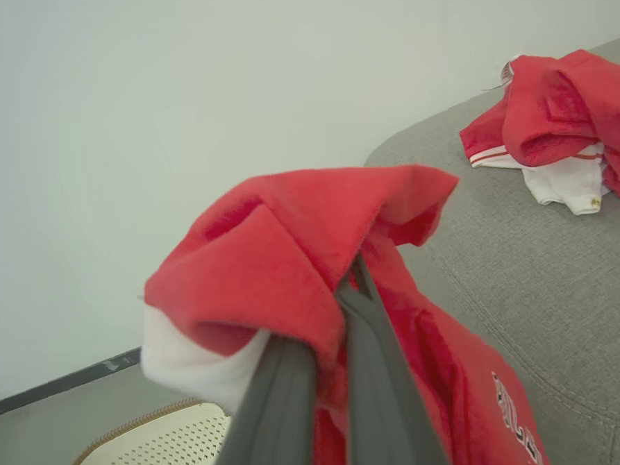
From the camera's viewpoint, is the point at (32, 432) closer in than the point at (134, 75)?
No
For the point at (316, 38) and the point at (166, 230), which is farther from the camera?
The point at (166, 230)
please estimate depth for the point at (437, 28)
Around 20.6 in
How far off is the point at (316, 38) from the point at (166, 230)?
Around 16.7 in
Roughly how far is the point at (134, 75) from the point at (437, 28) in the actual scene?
Around 18.1 in
